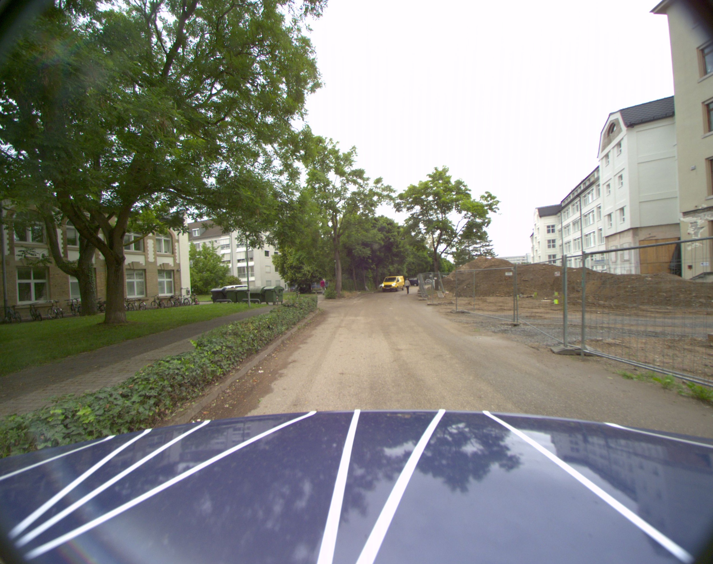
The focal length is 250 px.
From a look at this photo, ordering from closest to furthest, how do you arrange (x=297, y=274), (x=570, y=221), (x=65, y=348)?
(x=65, y=348)
(x=297, y=274)
(x=570, y=221)

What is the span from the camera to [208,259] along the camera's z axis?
122ft

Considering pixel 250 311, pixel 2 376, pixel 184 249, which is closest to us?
pixel 2 376

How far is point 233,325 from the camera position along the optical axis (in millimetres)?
9529

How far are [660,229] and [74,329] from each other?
47.2 metres

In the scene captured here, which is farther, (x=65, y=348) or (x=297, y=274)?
(x=297, y=274)

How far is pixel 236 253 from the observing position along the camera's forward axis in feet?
170

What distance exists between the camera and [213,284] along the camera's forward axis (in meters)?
37.7

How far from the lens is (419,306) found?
15690mm

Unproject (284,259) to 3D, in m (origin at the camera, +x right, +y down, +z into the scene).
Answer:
(-11.45, -3.91, 39.29)

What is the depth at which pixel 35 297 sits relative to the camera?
17646 mm

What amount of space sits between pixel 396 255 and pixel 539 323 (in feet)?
88.3

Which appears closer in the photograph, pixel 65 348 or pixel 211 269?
pixel 65 348

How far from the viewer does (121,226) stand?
866cm

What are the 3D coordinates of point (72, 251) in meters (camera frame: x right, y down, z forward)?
(-19.05, -2.20, 16.73)

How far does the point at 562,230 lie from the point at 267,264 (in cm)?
7248

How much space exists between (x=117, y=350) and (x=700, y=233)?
32.2 metres

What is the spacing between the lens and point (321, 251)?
21.6m

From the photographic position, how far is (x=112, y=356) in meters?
5.84

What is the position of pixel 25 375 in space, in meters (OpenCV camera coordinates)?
(-6.34, 1.72, 4.78)

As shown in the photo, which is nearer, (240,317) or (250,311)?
(240,317)

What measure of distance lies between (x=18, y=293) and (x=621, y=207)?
176ft

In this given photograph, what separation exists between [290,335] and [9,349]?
7183mm
